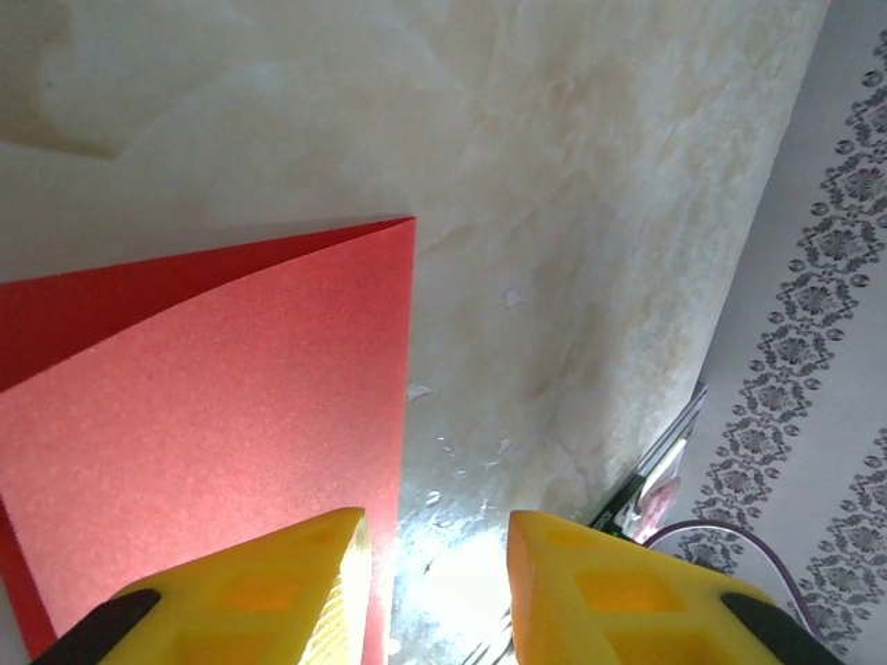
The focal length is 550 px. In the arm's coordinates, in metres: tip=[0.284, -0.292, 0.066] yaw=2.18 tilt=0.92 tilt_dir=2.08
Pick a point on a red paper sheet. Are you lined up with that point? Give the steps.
Red paper sheet: pixel (236, 414)
Where the gripper would land if it went straight down: (266, 425)
Offset right in the picture: about -0.006 m
Offset up in the picture: about 0.007 m
Picture right, in the arm's axes = (cos(yaw), sin(yaw)) = (cos(2.18), sin(2.18)) = (-0.572, 0.820)
Picture up, in the arm's axes = (-sin(yaw), cos(yaw)) = (-0.820, -0.572)
Move = offset right * picture right + offset up * picture up = -0.006 * (-0.572, 0.820) + 0.007 * (-0.820, -0.572) = (-0.002, -0.009) m
Target = tip + move = (0.284, -0.292) + (-0.002, -0.009) = (0.282, -0.301) m
Distance to move = sqrt((-0.002)^2 + (-0.009)^2) = 0.009 m
Lined up (within 0.02 m)? 0.009 < 0.02, so yes
